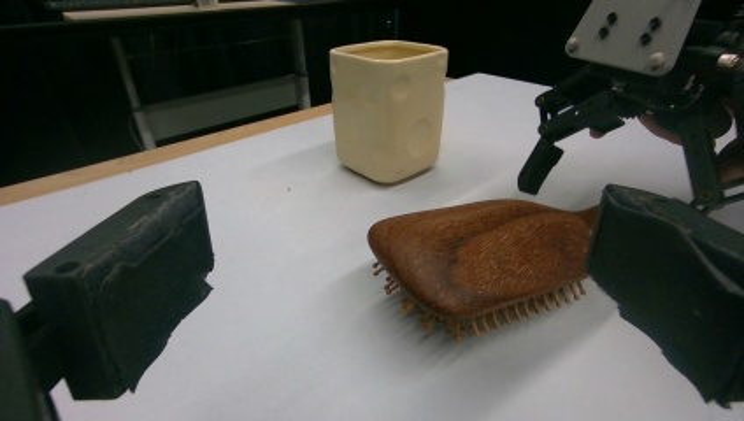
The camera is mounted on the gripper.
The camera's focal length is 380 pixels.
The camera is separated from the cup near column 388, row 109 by 301 mm.
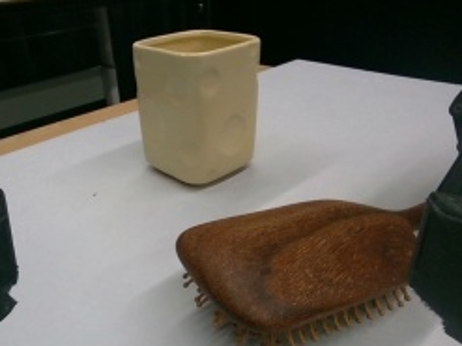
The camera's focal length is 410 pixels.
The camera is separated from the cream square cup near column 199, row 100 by 295 mm.
